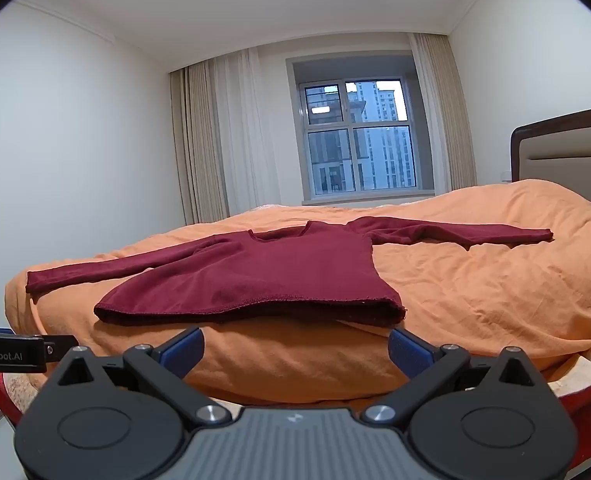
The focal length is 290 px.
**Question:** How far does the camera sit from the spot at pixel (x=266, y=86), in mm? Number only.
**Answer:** 3081

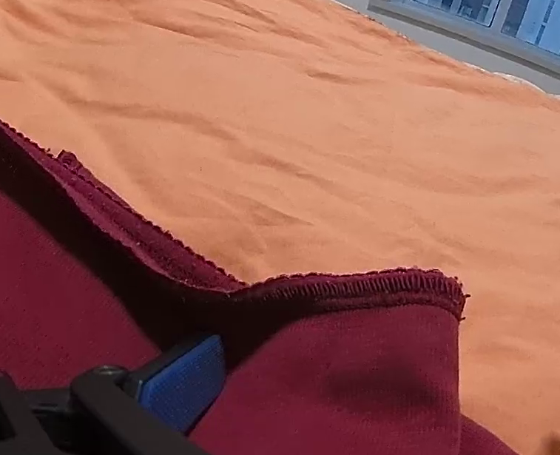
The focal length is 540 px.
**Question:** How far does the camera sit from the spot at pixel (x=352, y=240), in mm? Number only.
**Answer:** 194

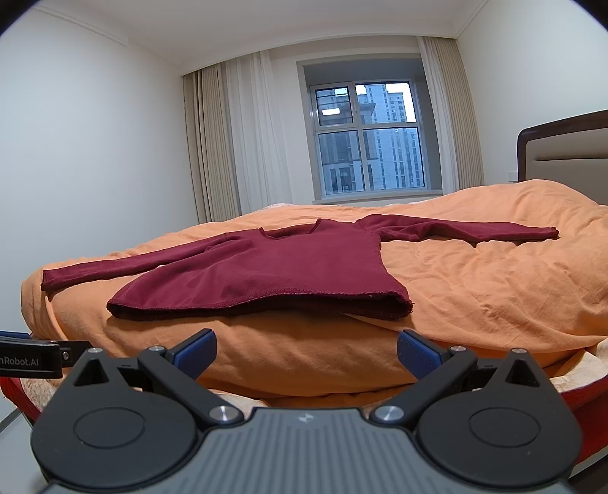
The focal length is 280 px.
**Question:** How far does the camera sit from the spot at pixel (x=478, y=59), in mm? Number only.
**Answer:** 1951

